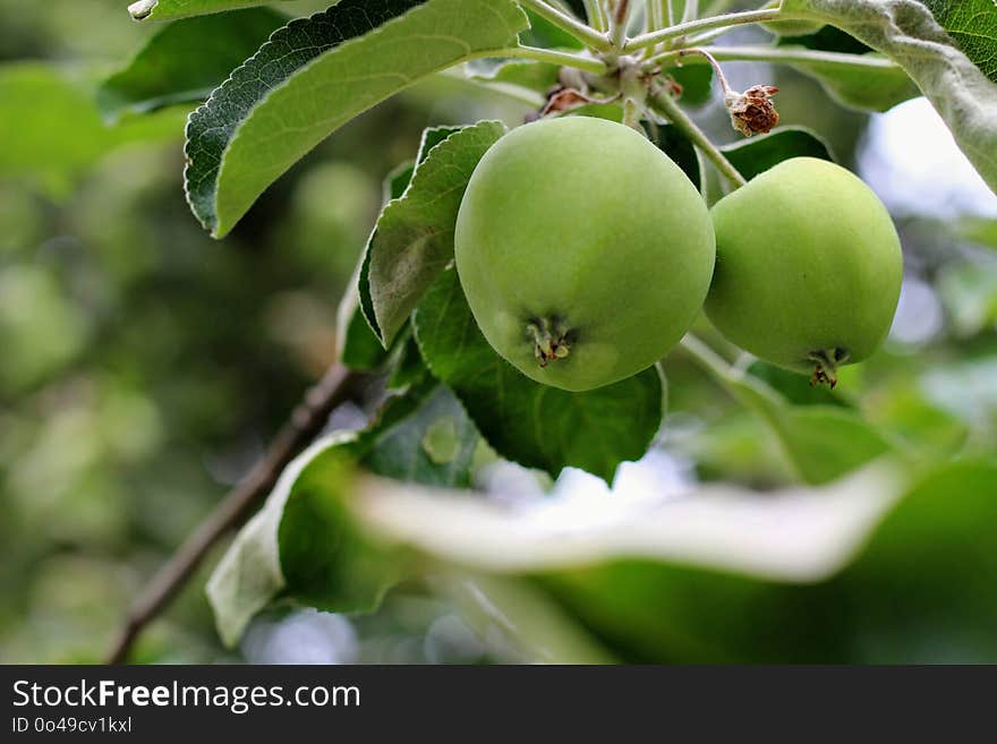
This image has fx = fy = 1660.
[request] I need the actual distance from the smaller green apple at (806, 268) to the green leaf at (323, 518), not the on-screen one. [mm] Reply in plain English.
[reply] Measured in 3D, the distance from the smaller green apple at (806, 268) to the green leaf at (323, 518) is 119 mm.
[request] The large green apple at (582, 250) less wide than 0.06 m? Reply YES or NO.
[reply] YES.
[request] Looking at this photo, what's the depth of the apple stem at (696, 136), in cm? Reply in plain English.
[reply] Measured from the camera, the apple stem at (696, 136) is 30.2 cm away.
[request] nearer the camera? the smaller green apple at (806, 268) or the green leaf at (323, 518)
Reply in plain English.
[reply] When the smaller green apple at (806, 268) and the green leaf at (323, 518) are compared by distance to the camera, the closer is the smaller green apple.
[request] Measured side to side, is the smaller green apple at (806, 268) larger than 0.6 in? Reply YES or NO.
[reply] YES.
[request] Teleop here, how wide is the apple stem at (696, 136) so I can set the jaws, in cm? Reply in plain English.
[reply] The span of the apple stem at (696, 136) from edge to edge is 0.3 cm.
